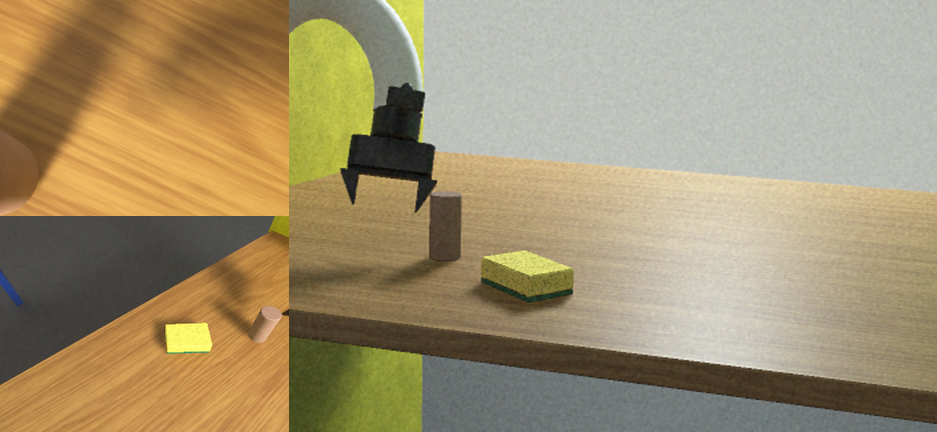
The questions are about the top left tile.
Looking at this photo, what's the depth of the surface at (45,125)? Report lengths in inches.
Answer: I'd say 7.3 in.
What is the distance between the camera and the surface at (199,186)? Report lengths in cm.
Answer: Roughly 18.8 cm.
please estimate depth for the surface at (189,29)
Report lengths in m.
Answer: That's 0.212 m.
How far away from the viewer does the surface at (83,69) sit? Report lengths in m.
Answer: Approximately 0.196 m.
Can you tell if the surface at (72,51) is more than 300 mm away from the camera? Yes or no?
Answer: No
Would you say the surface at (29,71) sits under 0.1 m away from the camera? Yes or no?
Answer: No
